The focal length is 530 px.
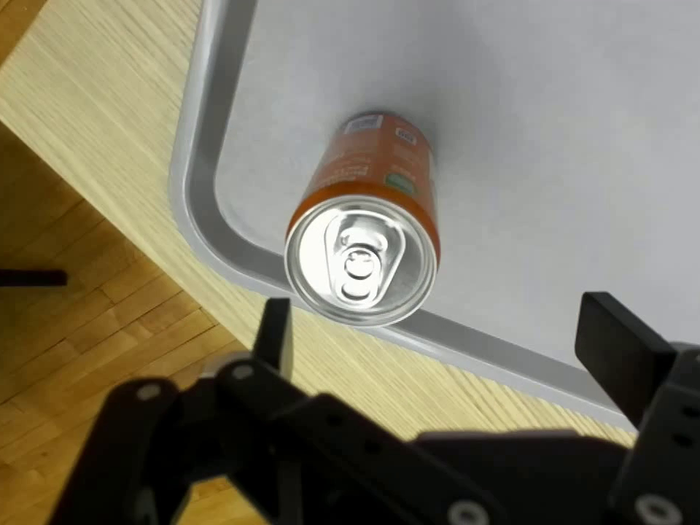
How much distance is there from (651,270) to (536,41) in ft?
0.441

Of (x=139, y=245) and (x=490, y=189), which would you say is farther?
(x=139, y=245)

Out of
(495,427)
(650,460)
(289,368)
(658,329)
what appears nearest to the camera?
(650,460)

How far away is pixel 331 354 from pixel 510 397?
113 mm

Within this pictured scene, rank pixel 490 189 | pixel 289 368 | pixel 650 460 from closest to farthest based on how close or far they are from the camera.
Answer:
pixel 650 460 → pixel 289 368 → pixel 490 189

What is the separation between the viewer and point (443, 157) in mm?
270

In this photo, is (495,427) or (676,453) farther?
(495,427)

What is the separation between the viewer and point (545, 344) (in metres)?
0.312

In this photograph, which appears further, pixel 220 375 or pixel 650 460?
pixel 220 375

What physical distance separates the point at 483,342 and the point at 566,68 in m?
0.149

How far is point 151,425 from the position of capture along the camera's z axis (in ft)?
0.317

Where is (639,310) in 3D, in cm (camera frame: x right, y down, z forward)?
(15.7, 2.6, 29.6)

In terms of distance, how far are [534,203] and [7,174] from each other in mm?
1200

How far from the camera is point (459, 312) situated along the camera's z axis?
0.309 m

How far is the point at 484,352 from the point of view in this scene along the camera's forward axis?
30.3cm

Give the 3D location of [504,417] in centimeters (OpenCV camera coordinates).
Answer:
(9.8, 9.8, 34.3)

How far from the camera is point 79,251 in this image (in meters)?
1.198

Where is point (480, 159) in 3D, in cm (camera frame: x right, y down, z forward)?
(6.5, -5.2, 26.9)

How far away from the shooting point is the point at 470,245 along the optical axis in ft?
0.952

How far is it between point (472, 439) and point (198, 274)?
25.2cm

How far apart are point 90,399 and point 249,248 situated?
4.443ft

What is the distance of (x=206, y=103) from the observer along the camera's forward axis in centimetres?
26.3

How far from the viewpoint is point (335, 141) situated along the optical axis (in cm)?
23.9
